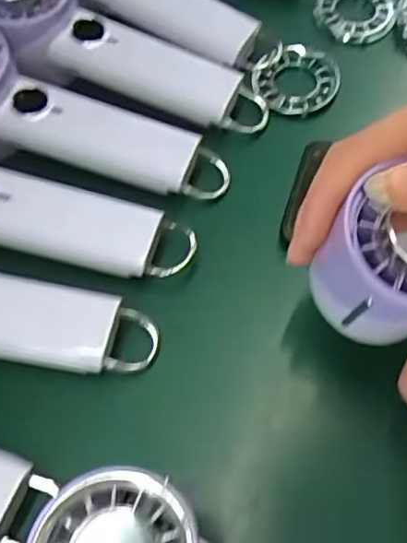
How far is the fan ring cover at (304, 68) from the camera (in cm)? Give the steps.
Opposite edges: (250, 80), (340, 80)
True size: about 6.2 cm
Apparent size = 340 - 250 = 90 px
Focal length: about 560 px
Distance = focal length * true size / apparent size = 560 * 6.2 / 90 = 38.6 cm
